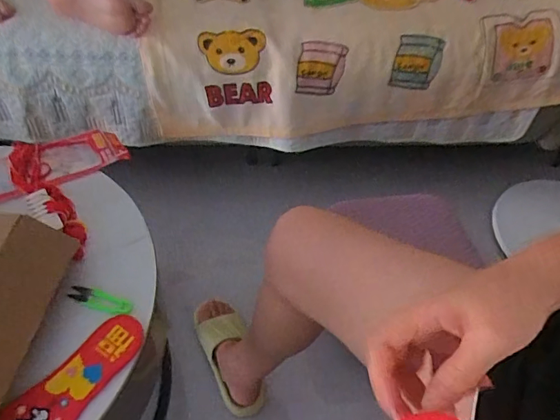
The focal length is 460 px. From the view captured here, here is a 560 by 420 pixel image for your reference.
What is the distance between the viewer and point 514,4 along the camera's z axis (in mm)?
1002

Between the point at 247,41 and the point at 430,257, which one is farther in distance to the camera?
the point at 247,41

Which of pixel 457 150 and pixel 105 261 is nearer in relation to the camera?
pixel 105 261

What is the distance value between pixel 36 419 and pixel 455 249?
800 mm

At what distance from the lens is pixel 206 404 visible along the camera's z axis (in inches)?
37.28

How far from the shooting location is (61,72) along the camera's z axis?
871 mm

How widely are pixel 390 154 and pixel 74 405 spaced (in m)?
0.961

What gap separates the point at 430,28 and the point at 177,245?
0.772m

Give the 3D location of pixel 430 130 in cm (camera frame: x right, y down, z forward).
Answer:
(34.1, -18.2, 106.3)

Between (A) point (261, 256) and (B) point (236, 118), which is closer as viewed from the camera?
(B) point (236, 118)

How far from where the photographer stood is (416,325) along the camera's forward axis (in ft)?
0.967

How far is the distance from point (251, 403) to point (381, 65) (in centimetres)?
71.2

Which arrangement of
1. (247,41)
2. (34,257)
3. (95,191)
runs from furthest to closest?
(247,41) → (95,191) → (34,257)

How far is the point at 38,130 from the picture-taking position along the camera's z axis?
96.8 centimetres

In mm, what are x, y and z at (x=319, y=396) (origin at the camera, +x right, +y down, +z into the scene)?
(88, 417, 1043)

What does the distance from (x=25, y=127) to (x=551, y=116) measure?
114.6 centimetres

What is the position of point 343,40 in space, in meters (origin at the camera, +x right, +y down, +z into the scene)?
(0.127, -0.339, 0.930)

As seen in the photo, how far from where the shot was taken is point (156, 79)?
911 mm

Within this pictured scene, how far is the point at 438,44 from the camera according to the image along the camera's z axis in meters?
0.952

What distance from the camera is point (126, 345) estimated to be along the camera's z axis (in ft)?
1.840

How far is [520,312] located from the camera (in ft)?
0.942

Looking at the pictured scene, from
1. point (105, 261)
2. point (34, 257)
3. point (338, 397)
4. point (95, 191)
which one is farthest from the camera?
point (338, 397)

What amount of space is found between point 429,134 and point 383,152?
0.556 feet
